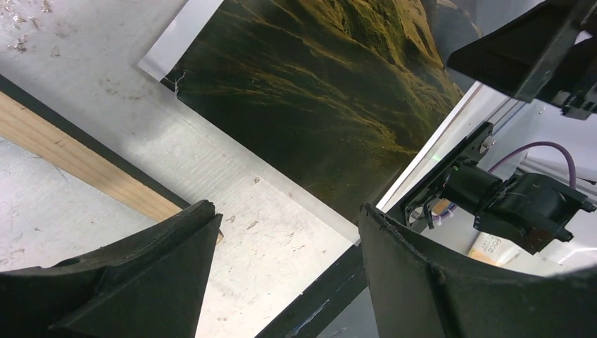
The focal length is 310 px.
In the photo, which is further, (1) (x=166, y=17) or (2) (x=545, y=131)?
(2) (x=545, y=131)

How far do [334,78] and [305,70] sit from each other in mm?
29

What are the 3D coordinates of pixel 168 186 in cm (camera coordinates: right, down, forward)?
(-8.3, 0.9, 19.6)

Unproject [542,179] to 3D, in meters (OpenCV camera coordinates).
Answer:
(0.294, 0.008, 0.361)

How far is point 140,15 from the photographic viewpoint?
0.143 metres

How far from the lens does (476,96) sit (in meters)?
0.383

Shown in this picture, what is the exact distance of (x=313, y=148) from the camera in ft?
0.823

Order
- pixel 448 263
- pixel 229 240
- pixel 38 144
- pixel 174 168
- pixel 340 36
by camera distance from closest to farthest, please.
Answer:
pixel 448 263
pixel 38 144
pixel 174 168
pixel 340 36
pixel 229 240

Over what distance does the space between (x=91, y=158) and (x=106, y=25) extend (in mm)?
62

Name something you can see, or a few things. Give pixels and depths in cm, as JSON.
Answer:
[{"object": "bare table", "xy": [287, 212], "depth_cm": 28.0}]

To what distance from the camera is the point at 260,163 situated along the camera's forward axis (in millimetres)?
229

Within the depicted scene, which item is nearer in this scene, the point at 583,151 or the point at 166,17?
the point at 166,17

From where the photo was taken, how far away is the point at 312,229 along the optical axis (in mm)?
316

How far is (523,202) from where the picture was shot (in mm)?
352

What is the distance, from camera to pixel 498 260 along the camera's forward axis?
2.199 feet

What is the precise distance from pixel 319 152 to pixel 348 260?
19.9 cm

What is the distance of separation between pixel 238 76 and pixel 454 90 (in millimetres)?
266

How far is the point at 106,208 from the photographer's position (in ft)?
0.588
